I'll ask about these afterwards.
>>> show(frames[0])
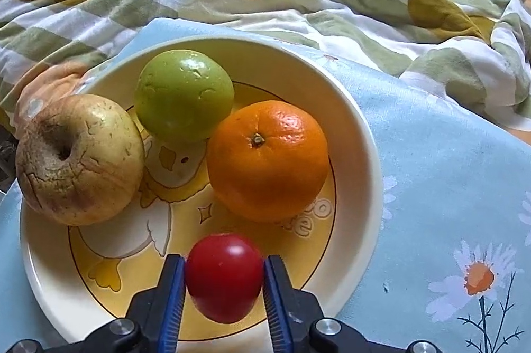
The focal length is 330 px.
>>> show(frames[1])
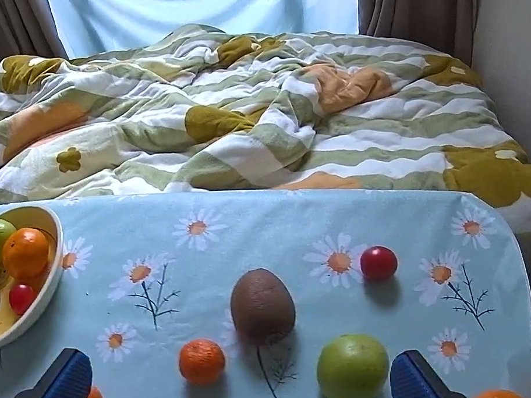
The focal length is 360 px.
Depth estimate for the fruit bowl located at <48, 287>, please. 0.311 m.
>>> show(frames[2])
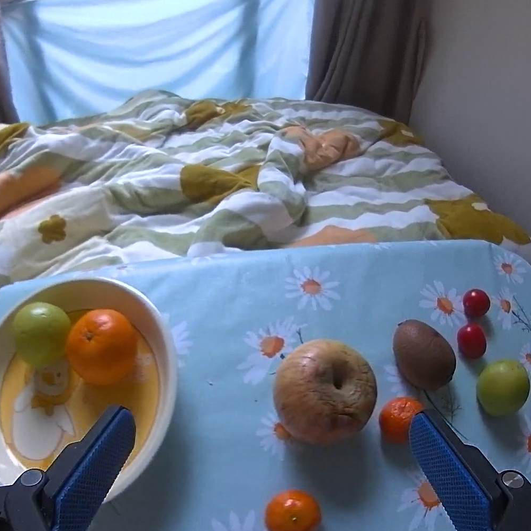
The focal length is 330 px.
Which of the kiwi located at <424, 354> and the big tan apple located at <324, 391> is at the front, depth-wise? The big tan apple.
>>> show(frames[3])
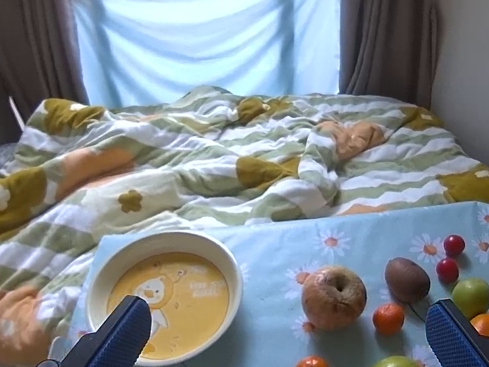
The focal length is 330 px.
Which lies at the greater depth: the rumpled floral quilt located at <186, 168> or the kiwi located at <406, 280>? The rumpled floral quilt.
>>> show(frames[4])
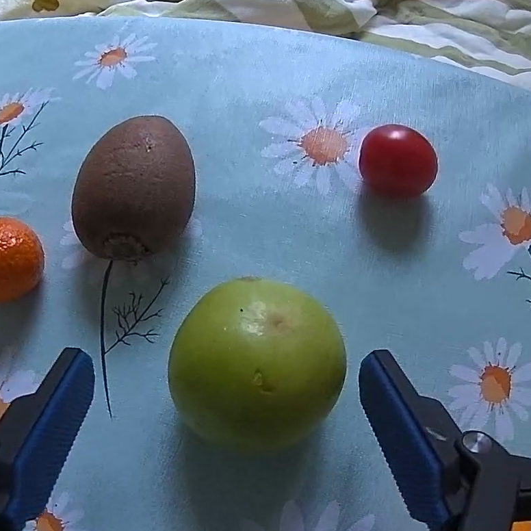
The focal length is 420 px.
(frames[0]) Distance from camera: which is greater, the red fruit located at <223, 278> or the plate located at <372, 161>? The plate.
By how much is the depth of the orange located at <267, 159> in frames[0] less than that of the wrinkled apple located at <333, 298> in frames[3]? 0.185 m.
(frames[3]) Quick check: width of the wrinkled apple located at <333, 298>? 0.069 m.
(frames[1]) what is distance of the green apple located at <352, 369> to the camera 0.218 m.
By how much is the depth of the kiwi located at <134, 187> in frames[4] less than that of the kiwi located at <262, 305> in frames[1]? 0.121 m.
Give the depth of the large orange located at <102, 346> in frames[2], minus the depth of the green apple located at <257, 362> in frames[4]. 0.107 m.
